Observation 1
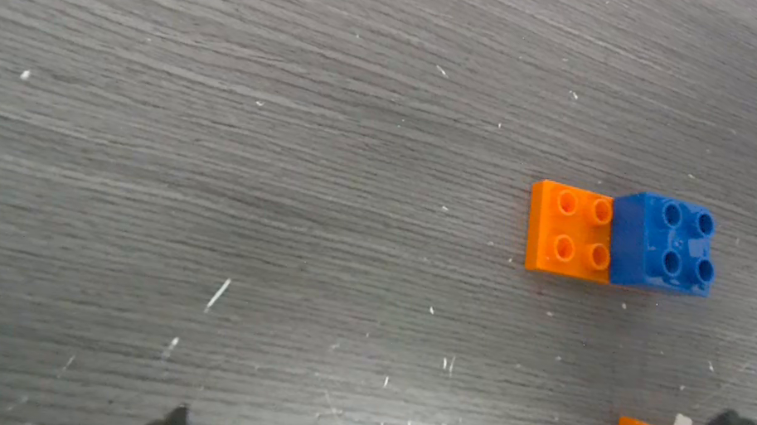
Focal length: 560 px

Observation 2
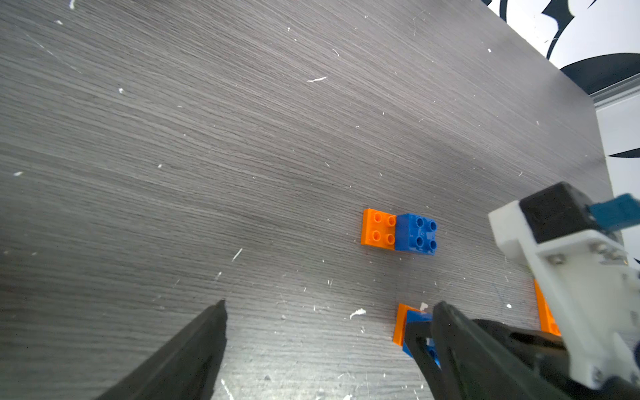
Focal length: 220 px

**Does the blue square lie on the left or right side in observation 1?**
right

